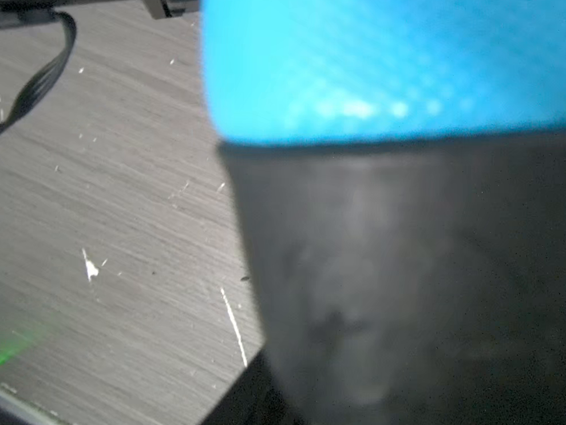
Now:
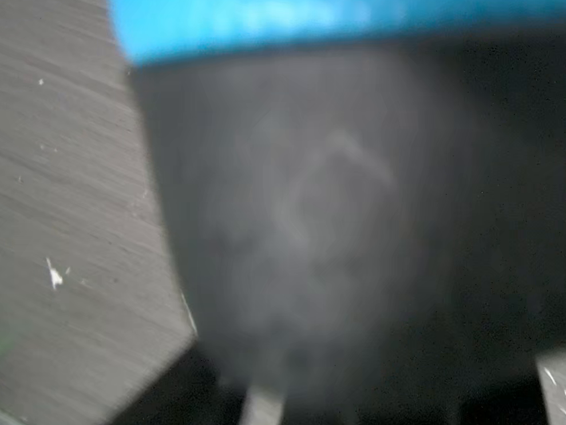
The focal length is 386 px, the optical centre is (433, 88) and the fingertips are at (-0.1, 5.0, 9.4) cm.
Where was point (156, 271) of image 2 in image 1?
[196, 264]
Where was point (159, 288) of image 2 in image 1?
[199, 281]
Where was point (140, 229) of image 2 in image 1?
[180, 221]
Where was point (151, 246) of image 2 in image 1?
[192, 238]
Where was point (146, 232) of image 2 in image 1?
[186, 225]
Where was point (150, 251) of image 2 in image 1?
[190, 243]
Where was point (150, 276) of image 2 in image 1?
[189, 269]
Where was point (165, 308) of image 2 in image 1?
[204, 301]
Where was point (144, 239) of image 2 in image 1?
[184, 231]
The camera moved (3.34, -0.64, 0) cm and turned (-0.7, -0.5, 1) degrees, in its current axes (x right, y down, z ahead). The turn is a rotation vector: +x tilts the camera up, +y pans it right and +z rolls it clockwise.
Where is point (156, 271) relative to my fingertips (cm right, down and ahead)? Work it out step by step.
In image 1: (196, 264)
Lens distortion: small
With the camera's turn undone = (196, 264) rotated by (0.7, 0.5, -1) degrees = (205, 261)
Parallax in x = 205 - 156 = 49 px
Pixels from centre = 205 - 433 = -228 px
Depth = (focal length * move right - pixels from centre * move ahead) / parallax = (386 * 3.34 - (-228) * 0) / 49 = (1289.24 - 0) / 49 = 1289.24 / 49 = 26.3 cm
Right of the camera ~ -18.9 cm
Down from the camera ~ 11.7 cm
Offset = (right, down, depth) - fingertips = (-18.9, 11.7, 26.3) - (-0.1, 5.0, 9.4) = (-18.8, 6.7, 16.9) cm
Is that point where the fingertips would close? no
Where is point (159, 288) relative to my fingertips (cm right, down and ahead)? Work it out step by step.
In image 1: (199, 281)
Lens distortion: small
With the camera's turn undone = (199, 281) rotated by (0.7, 0.5, -1) degrees = (208, 278)
Parallax in x = 208 - 159 = 49 px
Pixels from centre = 208 - 433 = -225 px
Depth = (focal length * move right - pixels from centre * move ahead) / parallax = (386 * 3.34 - (-225) * 0) / 49 = (1289.24 - 0) / 49 = 1289.24 / 49 = 26.3 cm
Right of the camera ~ -18.6 cm
Down from the camera ~ 12.7 cm
Offset = (right, down, depth) - fingertips = (-18.6, 12.7, 26.3) - (-0.1, 5.0, 9.4) = (-18.5, 7.7, 16.9) cm
Is that point where the fingertips would close? no
